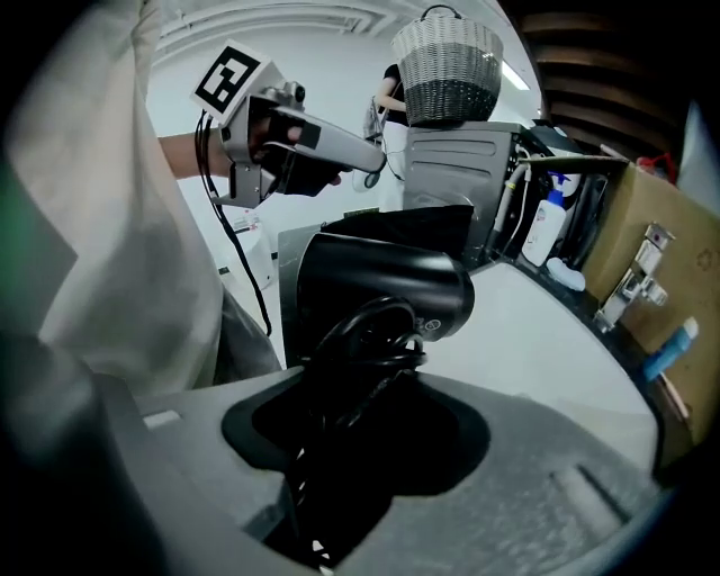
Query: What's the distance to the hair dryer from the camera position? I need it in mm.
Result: 113 mm
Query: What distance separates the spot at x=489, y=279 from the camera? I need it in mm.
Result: 228 mm
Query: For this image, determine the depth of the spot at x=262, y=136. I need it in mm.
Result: 109 mm
